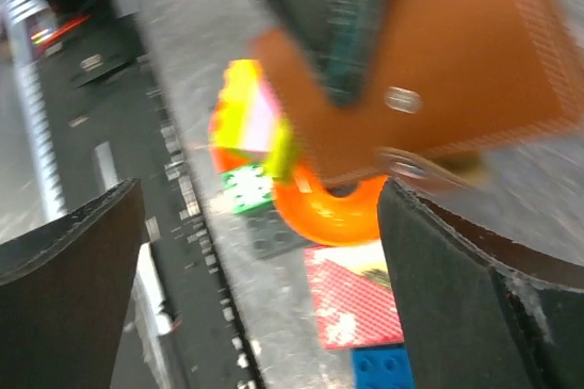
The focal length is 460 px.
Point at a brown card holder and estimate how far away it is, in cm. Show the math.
Pixel: (479, 80)
Endpoints: (297, 132), (558, 4)
Apparent span = sqrt((558 - 297)**2 + (132 - 4)**2) = 291 px
Real span ~ 10.2 cm
Depth = focal length * real span / apparent span = 460 * 10.2 / 291 = 16.1 cm
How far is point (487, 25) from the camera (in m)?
0.14
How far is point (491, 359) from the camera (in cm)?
7.5
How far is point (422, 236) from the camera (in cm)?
10.8
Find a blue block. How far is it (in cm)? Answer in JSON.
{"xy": [382, 368], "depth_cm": 28.2}
